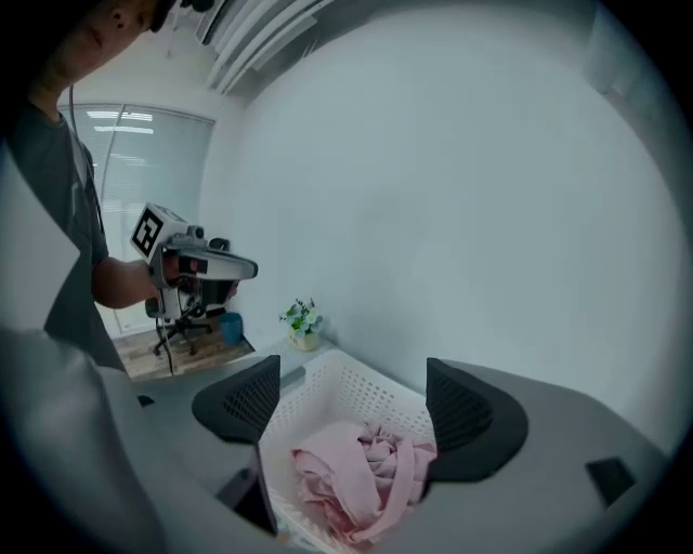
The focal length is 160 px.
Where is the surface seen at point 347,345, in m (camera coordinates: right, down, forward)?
(-0.010, 0.272, 0.638)

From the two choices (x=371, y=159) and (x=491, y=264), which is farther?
(x=371, y=159)

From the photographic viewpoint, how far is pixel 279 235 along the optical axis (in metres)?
0.788

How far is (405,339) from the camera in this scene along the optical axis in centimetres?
50.5

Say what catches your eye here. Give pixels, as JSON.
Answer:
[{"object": "pink laundry", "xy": [362, 476]}]

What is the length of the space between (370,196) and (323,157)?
32.3cm

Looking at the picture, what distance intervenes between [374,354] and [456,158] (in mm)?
695

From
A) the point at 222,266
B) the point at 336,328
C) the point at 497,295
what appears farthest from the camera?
the point at 336,328

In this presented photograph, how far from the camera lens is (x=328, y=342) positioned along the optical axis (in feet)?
2.208

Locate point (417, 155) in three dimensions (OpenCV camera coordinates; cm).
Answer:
(20.9, -38.1, 41.1)

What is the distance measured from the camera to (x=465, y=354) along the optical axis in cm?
40.2

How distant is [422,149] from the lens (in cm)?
39.8

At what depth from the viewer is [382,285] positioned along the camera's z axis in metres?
0.532

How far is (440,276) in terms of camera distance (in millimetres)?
429

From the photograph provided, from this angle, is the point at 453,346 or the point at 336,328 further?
the point at 336,328

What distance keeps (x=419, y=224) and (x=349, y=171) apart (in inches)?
13.32

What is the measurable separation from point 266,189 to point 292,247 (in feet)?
1.419

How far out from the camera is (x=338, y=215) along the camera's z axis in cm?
60.0
